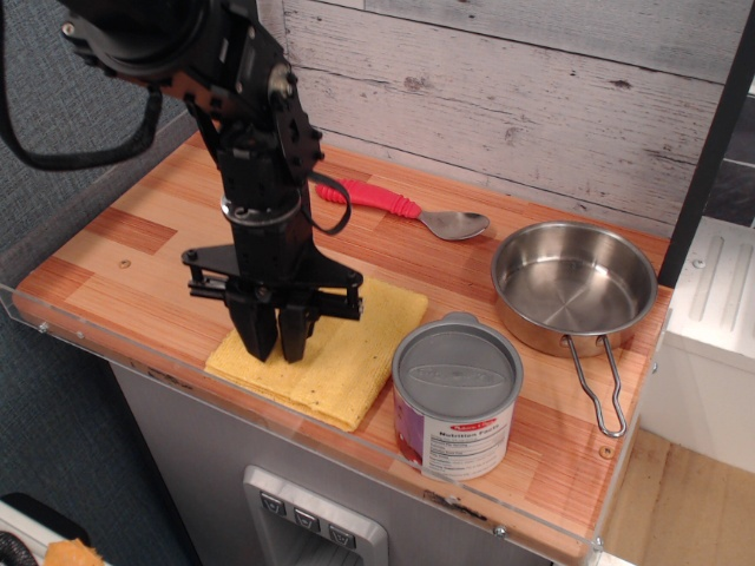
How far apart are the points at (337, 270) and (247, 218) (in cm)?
6.3
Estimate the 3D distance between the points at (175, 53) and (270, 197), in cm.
11.1
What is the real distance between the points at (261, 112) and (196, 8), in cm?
7.8
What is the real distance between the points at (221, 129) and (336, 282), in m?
0.099
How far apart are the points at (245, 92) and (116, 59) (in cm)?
5.8
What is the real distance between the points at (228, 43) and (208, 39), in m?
0.044
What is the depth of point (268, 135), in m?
0.345
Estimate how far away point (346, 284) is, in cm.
38.4
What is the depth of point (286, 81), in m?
0.328
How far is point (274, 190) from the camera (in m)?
0.345
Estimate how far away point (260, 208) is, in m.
0.354
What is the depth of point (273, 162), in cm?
33.6
